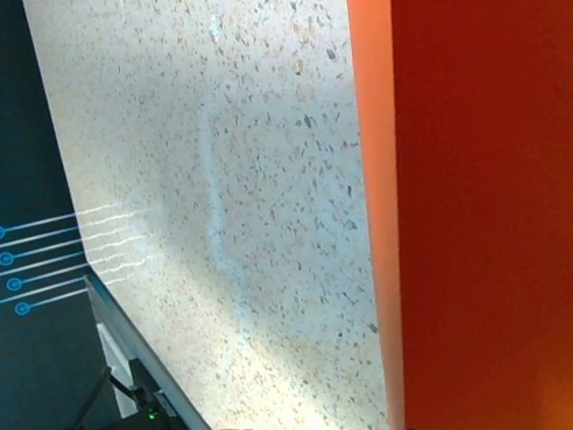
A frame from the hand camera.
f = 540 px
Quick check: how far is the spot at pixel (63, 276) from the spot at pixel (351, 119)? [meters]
Somewhere around 0.674 m.
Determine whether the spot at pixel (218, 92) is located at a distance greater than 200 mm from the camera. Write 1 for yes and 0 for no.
1
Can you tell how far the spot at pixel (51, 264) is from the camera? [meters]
About 0.733 m from the camera.
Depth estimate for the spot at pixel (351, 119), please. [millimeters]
About 165 mm.
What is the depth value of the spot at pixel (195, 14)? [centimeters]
The depth is 24.0 cm.
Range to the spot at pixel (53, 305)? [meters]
0.747 m.
